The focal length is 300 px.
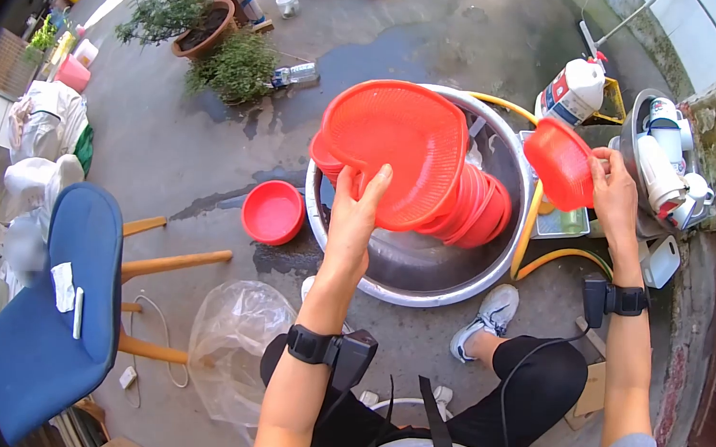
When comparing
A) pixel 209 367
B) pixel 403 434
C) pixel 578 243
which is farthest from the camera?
pixel 209 367

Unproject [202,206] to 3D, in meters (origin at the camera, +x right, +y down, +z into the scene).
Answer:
(-0.531, -0.062, 0.900)

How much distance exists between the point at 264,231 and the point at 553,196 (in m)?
0.70

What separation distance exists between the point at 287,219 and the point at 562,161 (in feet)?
2.24

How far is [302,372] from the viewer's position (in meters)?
0.28

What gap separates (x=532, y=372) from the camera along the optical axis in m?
0.32

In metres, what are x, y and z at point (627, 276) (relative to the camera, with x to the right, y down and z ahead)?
(0.309, 0.059, 0.230)

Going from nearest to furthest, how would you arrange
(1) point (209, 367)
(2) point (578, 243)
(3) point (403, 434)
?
1. (3) point (403, 434)
2. (2) point (578, 243)
3. (1) point (209, 367)

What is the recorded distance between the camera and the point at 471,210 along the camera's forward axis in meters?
0.55

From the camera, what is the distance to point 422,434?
0.41 m

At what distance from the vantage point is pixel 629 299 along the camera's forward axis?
0.736ft

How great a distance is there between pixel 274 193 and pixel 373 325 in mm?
463

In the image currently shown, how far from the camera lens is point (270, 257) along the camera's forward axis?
2.805 ft

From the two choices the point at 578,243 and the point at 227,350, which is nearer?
the point at 578,243

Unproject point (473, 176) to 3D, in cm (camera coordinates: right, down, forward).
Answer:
(23.0, -9.6, 55.8)

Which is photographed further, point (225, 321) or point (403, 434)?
point (225, 321)

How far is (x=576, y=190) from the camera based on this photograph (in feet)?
1.12

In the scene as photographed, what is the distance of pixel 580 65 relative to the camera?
0.60 meters

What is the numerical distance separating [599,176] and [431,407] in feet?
1.67

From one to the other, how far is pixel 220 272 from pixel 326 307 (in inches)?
28.81

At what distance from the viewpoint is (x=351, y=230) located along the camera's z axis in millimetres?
293

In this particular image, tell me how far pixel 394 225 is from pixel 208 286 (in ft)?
2.70
